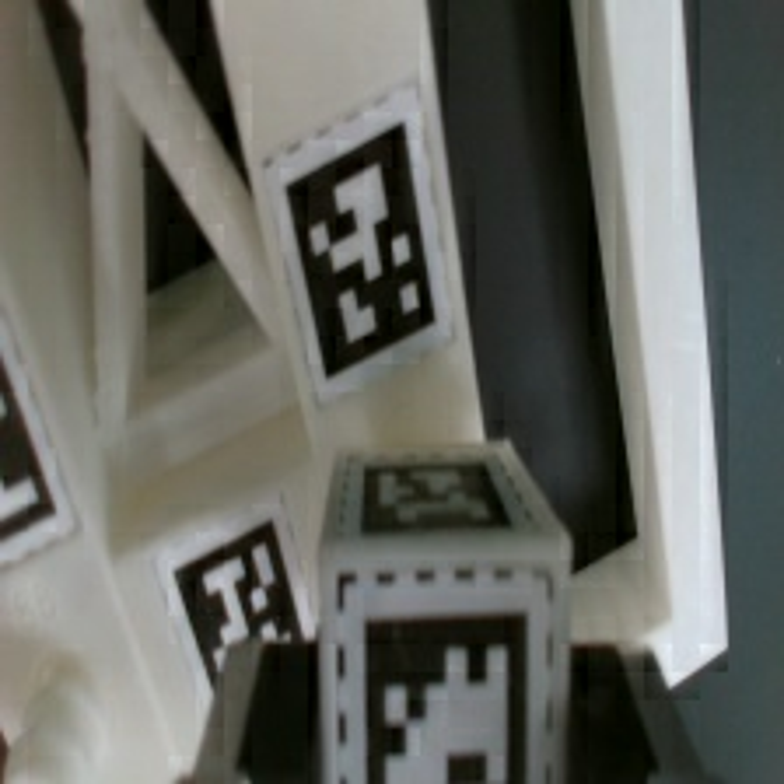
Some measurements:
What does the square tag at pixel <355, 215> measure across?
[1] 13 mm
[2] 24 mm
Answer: [2] 24 mm
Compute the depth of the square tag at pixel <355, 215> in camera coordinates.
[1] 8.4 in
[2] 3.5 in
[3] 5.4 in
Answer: [2] 3.5 in
